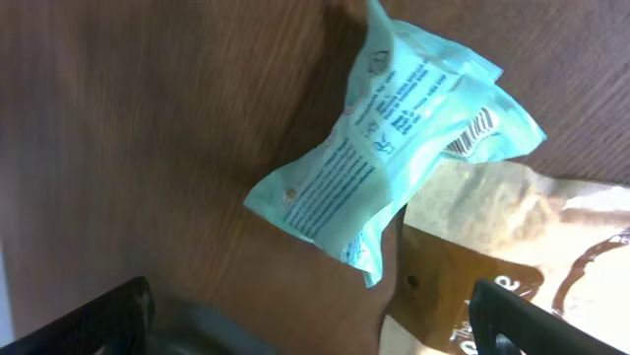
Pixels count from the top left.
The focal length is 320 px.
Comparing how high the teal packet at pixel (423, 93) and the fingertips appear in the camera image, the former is higher.
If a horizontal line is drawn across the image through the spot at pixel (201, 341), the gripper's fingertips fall above it.
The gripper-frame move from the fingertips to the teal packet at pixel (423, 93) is 3.6 centimeters right, 5.3 centimeters up and 3.4 centimeters forward.
